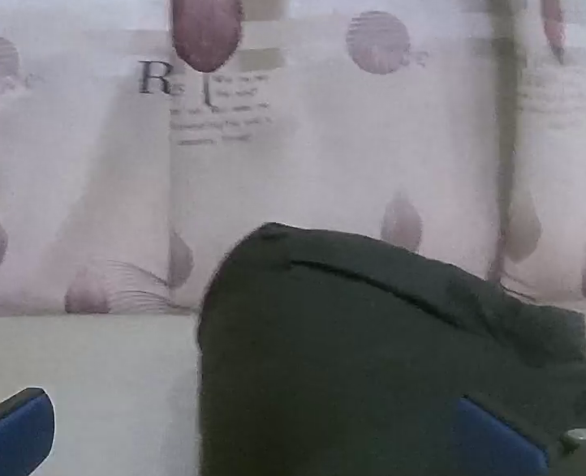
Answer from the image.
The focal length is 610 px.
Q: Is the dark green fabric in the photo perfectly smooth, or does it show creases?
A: The dark green fabric shows creases.
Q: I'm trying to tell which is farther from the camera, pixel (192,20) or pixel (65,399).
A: Pixel (192,20).
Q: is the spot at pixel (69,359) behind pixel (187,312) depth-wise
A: Nope.
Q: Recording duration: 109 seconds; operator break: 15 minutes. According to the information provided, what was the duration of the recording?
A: 109 seconds
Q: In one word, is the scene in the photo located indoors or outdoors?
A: Indoors
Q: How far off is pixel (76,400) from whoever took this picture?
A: ~0.493 m.
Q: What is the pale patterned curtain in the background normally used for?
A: Covering a window
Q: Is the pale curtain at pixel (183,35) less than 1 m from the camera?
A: Yep.
